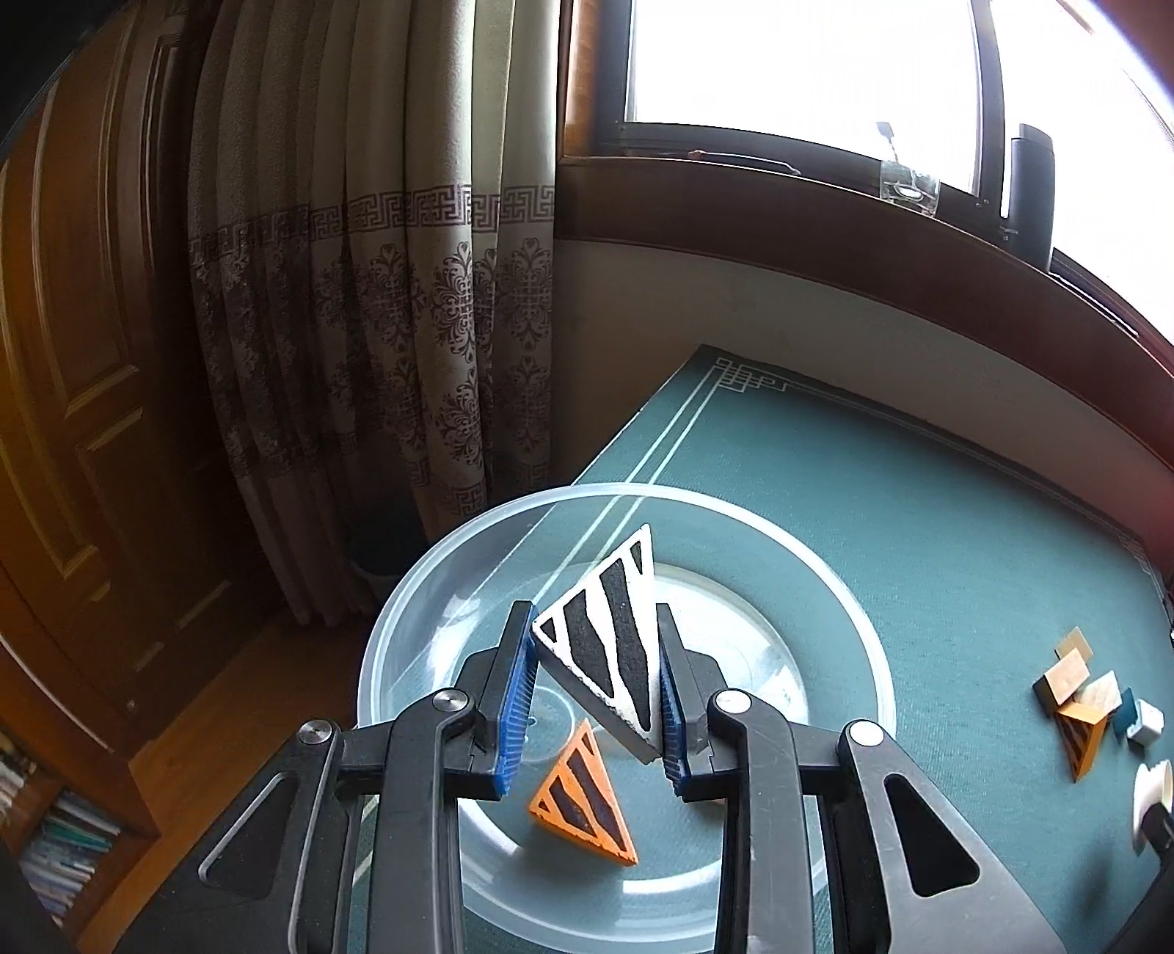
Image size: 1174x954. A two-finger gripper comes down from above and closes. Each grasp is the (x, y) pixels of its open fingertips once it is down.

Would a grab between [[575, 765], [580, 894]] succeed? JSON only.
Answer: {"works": false, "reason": "finger_hits_object"}

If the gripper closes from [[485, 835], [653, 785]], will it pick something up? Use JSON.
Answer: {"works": true}

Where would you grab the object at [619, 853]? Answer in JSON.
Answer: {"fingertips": [[503, 826], [635, 795]]}

